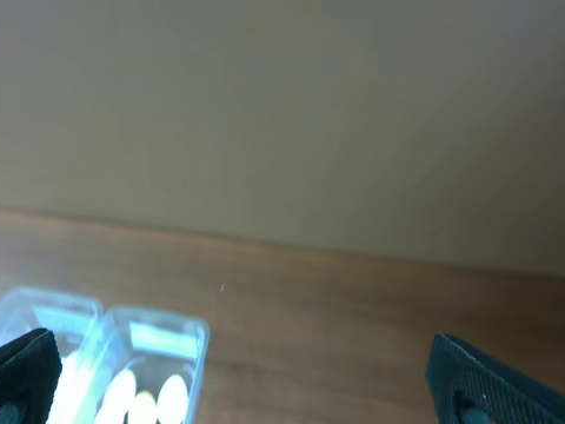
### What's the distance to the beige wall @ [246, 106] from the camera position?
(A) 0.266 m
(B) 0.918 m
(C) 0.494 m
C

### For the log: distance between point [152, 90] and the beige wall @ [246, 106]?
(A) 0.189 m
(B) 0.125 m
(C) 0.083 m
B

### What distance is point [168, 67] from the camera at?
(A) 0.461 m
(B) 0.845 m
A

### Figure out whether point [429, 159] or point [457, 50] is nearer the camera.
(A) point [429, 159]
(B) point [457, 50]
B

### I'd like the distance from the camera to point [10, 54].
(A) 0.992 m
(B) 0.671 m
(C) 0.454 m
(D) 1.465 m
C

### Is it the case that point [215, 21] is closer to the camera than point [225, 133]?
(A) Yes
(B) No
A

### Find the distance between point [152, 90] and the camera.
(A) 0.696 m
(B) 0.483 m
(C) 1.004 m
(D) 1.446 m
B

